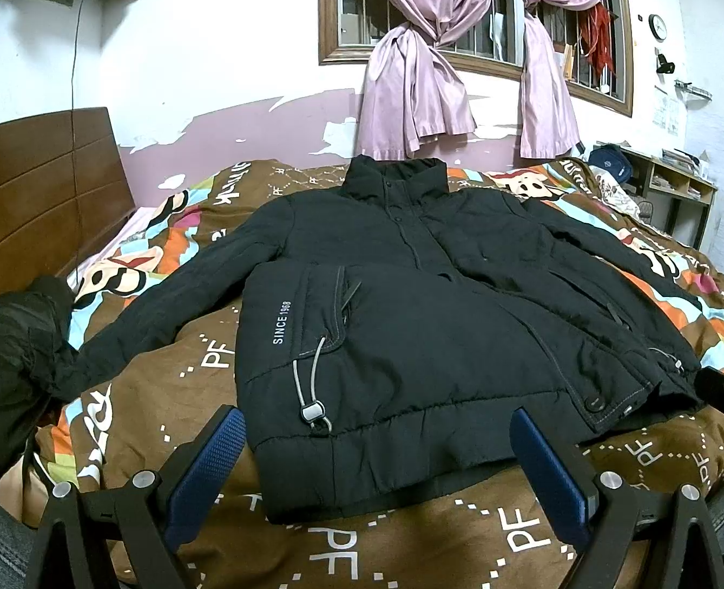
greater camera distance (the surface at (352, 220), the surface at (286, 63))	the surface at (286, 63)
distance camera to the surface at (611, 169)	1.126 m
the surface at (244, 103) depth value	1.039 m
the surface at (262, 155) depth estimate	1.159 m
